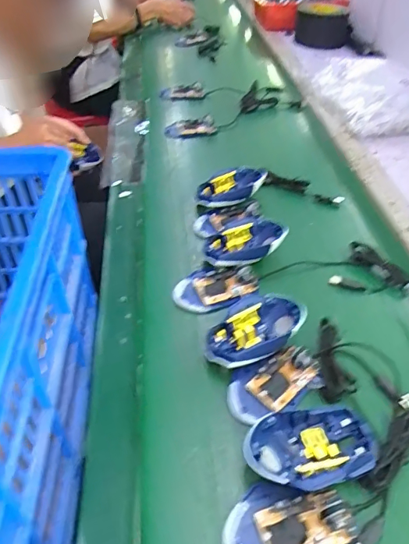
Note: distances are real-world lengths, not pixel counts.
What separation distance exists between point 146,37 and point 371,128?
2.553ft

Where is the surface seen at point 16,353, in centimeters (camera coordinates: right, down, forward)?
(-16.6, 7.2, 39.7)

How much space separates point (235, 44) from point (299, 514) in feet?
4.53

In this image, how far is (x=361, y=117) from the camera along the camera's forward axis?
3.037 feet

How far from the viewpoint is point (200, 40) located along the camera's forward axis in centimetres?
130.6

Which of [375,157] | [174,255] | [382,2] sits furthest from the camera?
[382,2]

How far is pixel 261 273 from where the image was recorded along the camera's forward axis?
2.026ft

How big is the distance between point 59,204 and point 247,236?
26.3cm

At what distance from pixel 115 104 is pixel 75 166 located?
0.23 metres

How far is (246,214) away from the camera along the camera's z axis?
0.68 meters

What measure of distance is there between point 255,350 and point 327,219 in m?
0.32

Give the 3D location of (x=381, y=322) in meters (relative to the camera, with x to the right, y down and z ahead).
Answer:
(0.228, 0.064, 0.581)

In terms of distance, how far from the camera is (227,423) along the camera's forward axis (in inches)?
18.52

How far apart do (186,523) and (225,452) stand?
7.3 cm

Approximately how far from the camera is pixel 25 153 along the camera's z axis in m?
0.59

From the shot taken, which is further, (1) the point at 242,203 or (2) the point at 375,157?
(2) the point at 375,157

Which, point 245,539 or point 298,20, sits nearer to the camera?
point 245,539

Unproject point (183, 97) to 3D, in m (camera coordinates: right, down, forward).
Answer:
(-0.051, -0.412, 1.045)

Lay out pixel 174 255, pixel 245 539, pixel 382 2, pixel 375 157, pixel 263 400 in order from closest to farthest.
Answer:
pixel 245 539, pixel 263 400, pixel 174 255, pixel 375 157, pixel 382 2

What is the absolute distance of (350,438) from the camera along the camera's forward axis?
44.2 cm

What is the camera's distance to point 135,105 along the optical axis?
1000 mm

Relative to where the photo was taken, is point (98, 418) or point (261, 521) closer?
point (261, 521)

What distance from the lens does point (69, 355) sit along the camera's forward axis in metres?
0.60
